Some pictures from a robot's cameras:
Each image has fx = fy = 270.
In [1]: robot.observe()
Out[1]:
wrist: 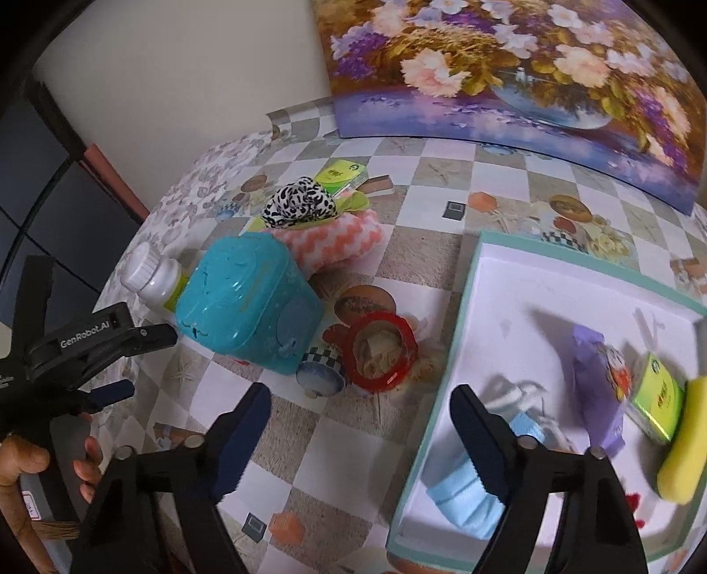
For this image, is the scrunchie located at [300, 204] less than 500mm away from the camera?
Yes

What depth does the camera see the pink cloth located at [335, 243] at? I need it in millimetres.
203mm, roughly.

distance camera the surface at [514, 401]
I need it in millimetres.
The surface at [514, 401] sits about 135mm away.

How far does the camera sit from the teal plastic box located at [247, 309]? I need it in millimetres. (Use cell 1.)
About 145mm from the camera.

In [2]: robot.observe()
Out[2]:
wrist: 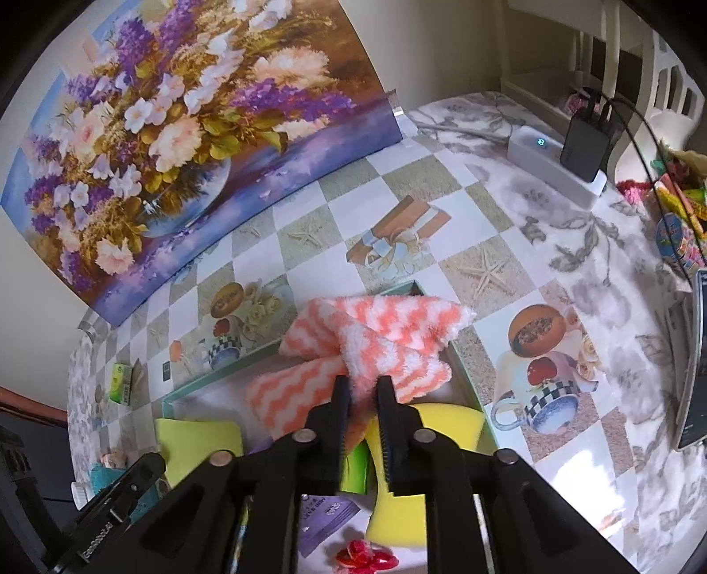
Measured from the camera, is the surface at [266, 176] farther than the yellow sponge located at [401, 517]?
Yes

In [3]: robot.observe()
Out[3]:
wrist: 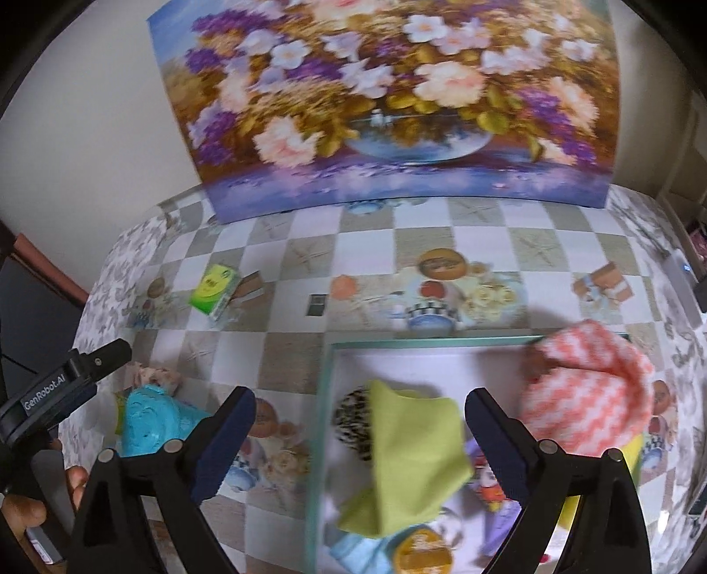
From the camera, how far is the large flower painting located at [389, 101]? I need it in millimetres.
I'd say 247mm.

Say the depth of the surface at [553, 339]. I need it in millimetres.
Approximately 168mm.

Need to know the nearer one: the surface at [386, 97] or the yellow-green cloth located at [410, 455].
Pretty sure it's the yellow-green cloth located at [410, 455].

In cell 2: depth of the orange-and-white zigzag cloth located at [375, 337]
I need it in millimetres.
Roughly 133mm from the viewpoint.

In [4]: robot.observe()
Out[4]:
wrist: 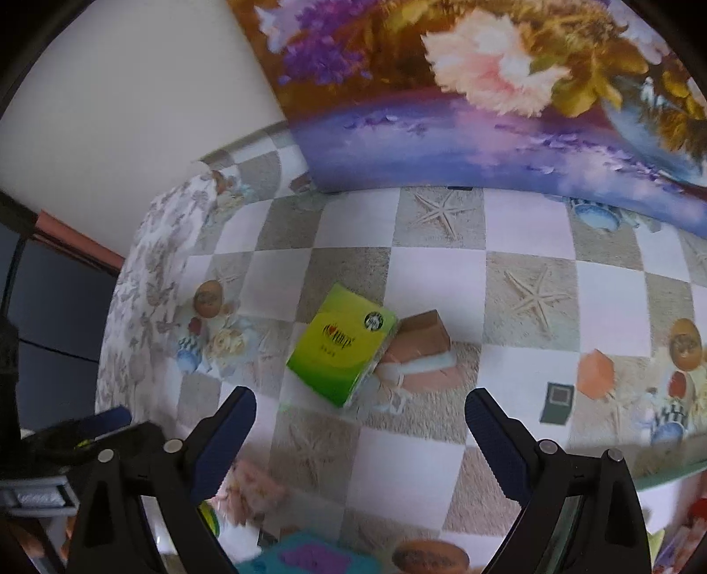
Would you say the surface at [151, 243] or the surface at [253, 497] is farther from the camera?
It would be the surface at [151, 243].

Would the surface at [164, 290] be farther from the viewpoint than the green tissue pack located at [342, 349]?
Yes

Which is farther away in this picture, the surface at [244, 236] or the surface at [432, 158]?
That would be the surface at [244, 236].

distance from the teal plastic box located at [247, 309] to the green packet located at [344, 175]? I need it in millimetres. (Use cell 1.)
Straight line: 208mm.

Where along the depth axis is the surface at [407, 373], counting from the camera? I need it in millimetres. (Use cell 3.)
219mm or so.

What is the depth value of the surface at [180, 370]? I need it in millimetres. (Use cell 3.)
That's 277mm.

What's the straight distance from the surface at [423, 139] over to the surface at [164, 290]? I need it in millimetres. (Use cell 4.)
Around 341mm.

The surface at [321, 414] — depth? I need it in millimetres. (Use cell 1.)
I'd say 186mm.

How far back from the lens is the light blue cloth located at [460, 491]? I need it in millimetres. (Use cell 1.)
Depth: 111mm.

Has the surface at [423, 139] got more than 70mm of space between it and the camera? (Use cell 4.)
Yes

